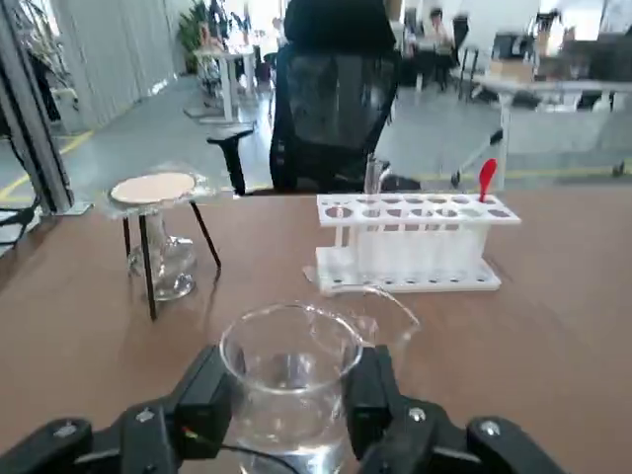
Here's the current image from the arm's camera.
Query: 3 m — is the spot at pixel (44,28) closer than that to the camera?
Result: no
Query: Judge whether the spot at pixel (209,96) lies more than 2.3 m away from the camera.
Result: yes
Query: What is the distance between the camera and the spot at pixel (221,254)? Measure in m.
Result: 0.53 m
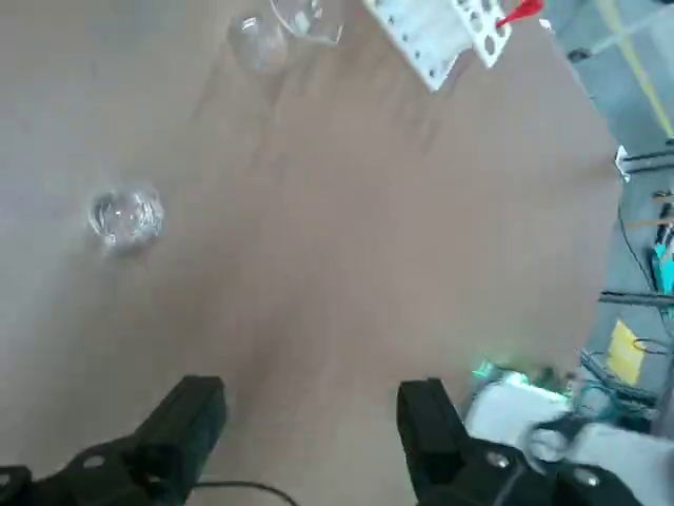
Query: 4 m — is the spot at pixel (565,37) closer than that to the camera?
Result: yes
Query: Judge whether the spot at pixel (637,31) lies more than 4 m away from the camera.
Result: no
Query: What is the distance between the camera and the spot at pixel (540,120)? Measure in m.
Result: 0.71 m
